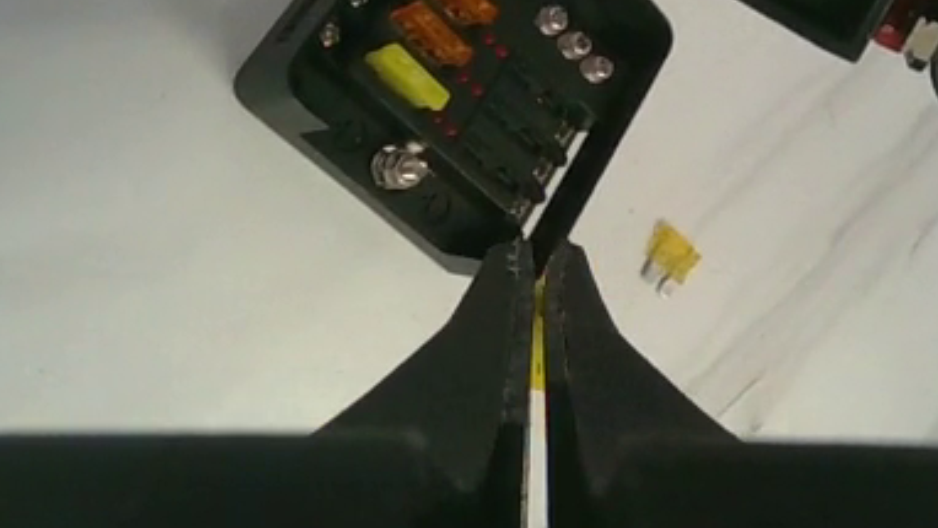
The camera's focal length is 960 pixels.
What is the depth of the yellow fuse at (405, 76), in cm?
21.2
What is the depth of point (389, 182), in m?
0.23
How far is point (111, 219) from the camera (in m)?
0.21
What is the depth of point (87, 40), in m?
0.21
